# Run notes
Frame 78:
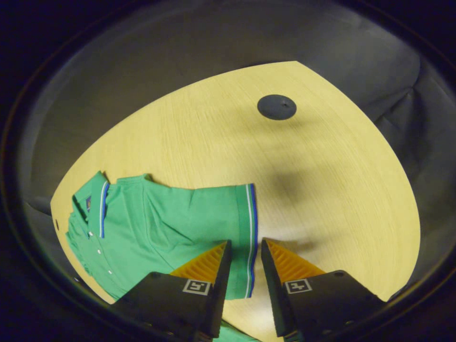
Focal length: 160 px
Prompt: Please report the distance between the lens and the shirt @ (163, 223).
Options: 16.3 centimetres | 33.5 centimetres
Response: 16.3 centimetres

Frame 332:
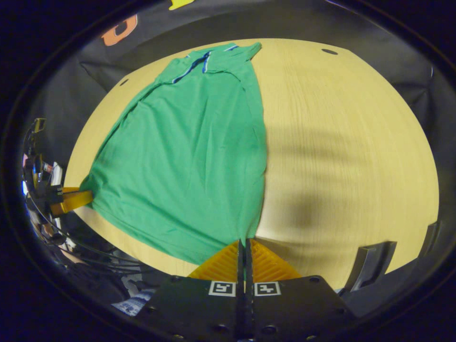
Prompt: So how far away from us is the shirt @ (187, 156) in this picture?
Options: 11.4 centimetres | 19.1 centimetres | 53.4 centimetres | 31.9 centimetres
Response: 19.1 centimetres

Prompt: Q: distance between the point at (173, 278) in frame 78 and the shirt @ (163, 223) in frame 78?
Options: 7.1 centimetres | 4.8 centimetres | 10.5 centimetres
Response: 10.5 centimetres

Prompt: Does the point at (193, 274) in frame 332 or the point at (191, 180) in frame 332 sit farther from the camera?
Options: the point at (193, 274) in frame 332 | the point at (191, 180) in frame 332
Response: the point at (191, 180) in frame 332

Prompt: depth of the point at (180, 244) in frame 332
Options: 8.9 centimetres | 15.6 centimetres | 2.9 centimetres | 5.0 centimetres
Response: 15.6 centimetres

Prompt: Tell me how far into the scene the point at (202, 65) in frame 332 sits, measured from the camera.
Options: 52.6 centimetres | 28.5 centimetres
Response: 28.5 centimetres

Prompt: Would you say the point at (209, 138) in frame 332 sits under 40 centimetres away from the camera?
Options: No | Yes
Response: Yes

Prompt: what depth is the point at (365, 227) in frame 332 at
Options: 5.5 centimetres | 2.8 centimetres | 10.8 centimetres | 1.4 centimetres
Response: 10.8 centimetres

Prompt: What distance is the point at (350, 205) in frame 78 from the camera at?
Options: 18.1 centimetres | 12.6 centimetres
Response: 12.6 centimetres

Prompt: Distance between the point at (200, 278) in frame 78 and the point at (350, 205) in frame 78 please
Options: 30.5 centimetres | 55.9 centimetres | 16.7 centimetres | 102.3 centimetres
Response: 16.7 centimetres

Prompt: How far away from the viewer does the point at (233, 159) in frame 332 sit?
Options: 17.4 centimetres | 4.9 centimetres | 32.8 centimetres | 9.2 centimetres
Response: 17.4 centimetres

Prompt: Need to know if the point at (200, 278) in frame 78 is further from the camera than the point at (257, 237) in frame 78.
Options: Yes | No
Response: No

